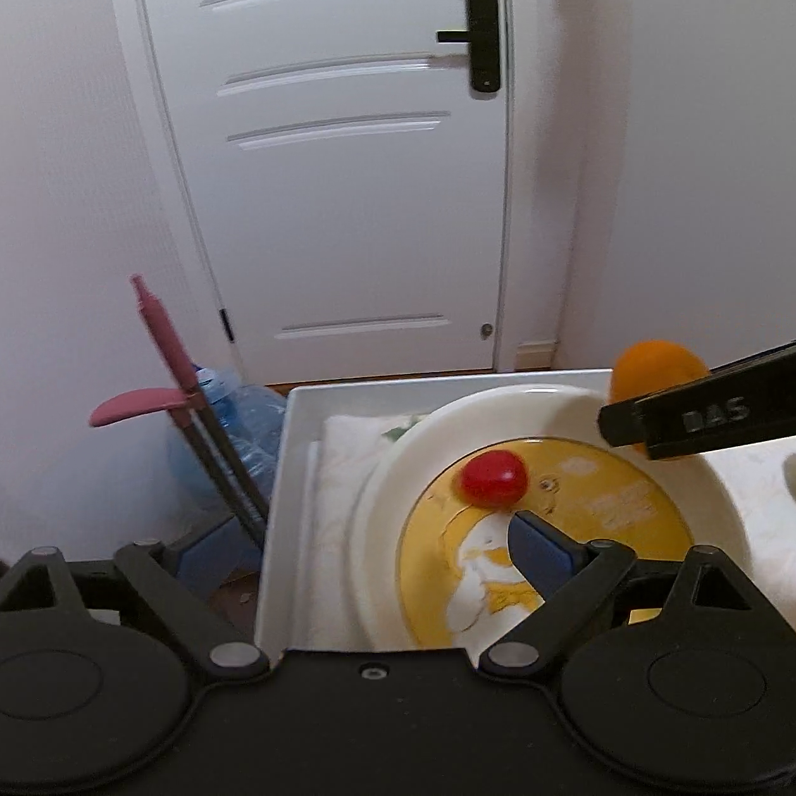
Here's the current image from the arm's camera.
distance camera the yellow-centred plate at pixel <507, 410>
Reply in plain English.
0.260 m or so.

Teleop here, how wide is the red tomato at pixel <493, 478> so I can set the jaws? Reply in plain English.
Probably around 0.038 m.

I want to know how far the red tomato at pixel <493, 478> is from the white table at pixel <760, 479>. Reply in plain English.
roughly 0.202 m

